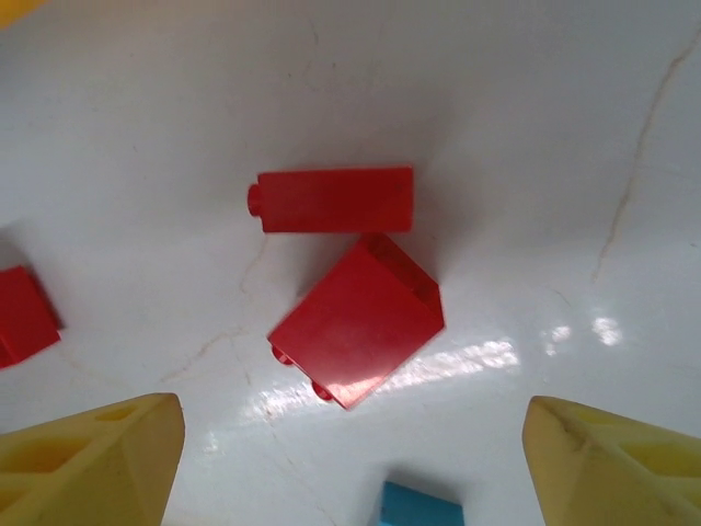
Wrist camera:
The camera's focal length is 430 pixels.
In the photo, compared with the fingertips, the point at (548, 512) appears lower.
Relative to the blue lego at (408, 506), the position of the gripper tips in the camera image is higher.
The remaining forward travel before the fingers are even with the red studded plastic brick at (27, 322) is 58 millimeters.
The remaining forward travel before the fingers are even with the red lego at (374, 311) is 25 millimeters.
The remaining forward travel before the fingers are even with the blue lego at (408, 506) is 30 millimeters.
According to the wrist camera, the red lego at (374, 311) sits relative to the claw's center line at 11 millimeters up.
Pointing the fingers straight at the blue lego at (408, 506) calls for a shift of 20 millimeters to the right and 77 millimeters down.
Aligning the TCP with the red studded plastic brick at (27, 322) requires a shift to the left.
